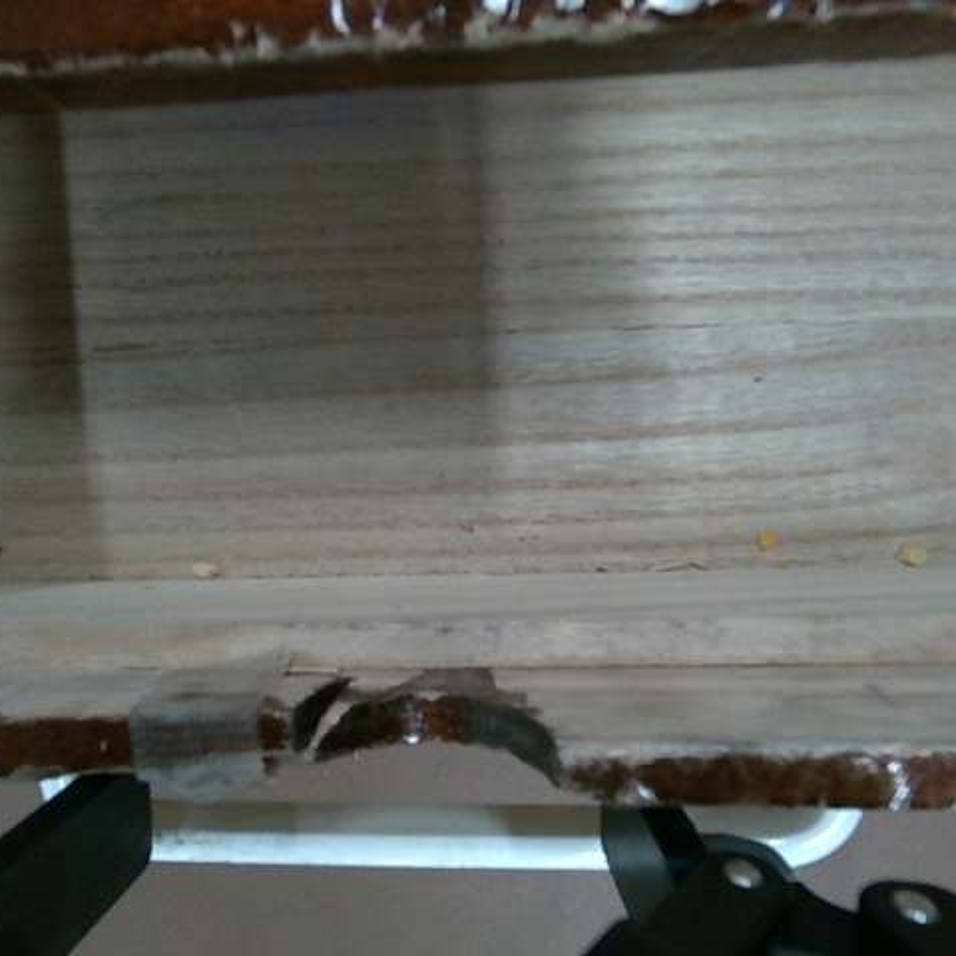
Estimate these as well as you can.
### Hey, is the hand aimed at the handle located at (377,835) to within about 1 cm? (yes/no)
No

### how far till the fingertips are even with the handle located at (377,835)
18 mm ahead.

